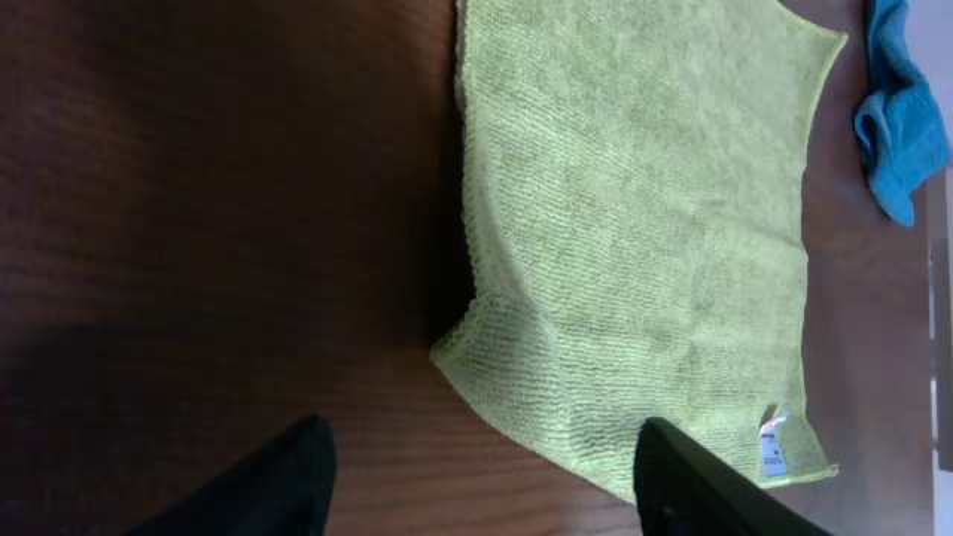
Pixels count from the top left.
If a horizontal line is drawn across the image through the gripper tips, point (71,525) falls below it.
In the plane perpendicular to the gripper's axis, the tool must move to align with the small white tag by 16.9cm right and 14.6cm down.
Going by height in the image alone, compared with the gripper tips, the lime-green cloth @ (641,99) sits higher.
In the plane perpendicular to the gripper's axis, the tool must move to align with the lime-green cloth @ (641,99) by 6.8cm right and 4.7cm up.
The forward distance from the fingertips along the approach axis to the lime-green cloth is 14.3cm.
